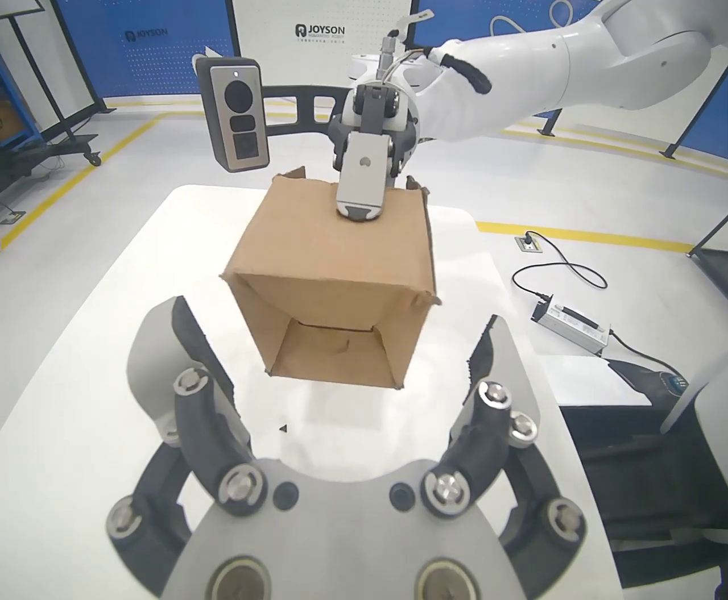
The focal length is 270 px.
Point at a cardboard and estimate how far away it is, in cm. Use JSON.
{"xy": [334, 299], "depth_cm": 10.7}
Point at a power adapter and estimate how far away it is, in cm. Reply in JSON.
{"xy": [557, 317], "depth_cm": 107.9}
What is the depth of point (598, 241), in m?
1.555
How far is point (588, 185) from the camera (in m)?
1.988
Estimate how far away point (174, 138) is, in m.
2.153
